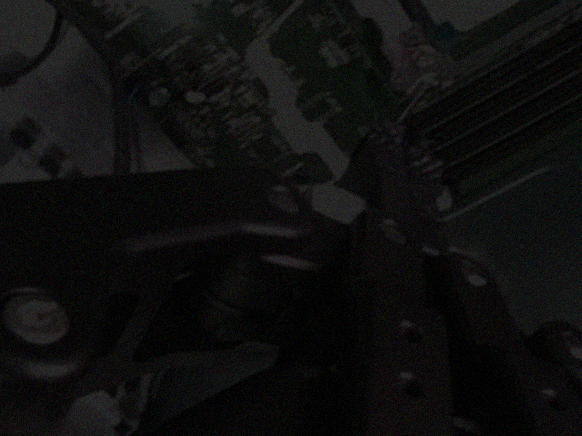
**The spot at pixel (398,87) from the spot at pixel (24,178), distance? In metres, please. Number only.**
0.147

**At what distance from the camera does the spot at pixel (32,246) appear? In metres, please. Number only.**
0.081

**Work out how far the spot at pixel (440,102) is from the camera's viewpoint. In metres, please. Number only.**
0.299

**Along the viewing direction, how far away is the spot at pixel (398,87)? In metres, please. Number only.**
0.297

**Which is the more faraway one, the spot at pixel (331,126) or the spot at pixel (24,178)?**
spot at pixel (331,126)

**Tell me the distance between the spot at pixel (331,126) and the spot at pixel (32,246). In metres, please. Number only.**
0.237

